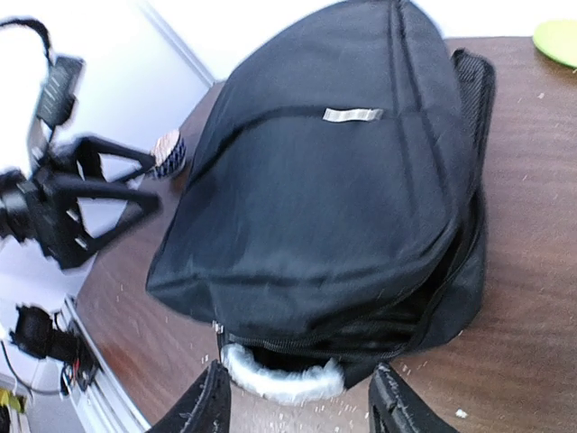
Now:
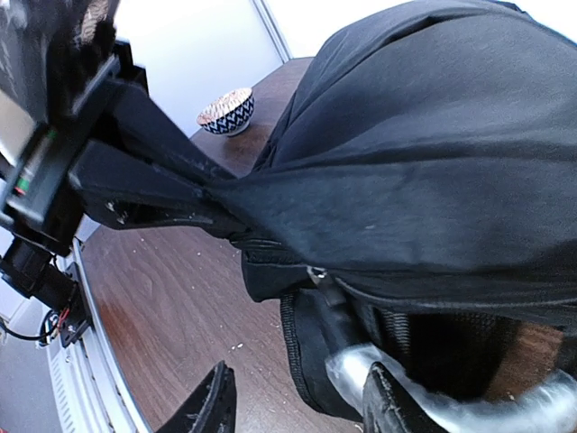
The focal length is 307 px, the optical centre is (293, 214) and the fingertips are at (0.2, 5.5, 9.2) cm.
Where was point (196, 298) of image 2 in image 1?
[171, 327]
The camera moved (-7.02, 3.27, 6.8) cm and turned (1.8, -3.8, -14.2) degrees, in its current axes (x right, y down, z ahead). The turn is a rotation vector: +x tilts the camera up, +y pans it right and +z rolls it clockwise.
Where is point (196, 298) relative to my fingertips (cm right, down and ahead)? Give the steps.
Same point in image 1: (171, 327)
Lens distortion: too large to triangulate
Depth ~ 31.1 cm
Right of the camera ~ -10.4 cm
Down from the camera ~ 9.0 cm
Offset = (right, down, depth) - fingertips = (-10.4, 9.0, 31.1) - (0.2, 5.5, 9.2) = (-10.6, 3.5, 21.9) cm
Is that point where the fingertips would close? no
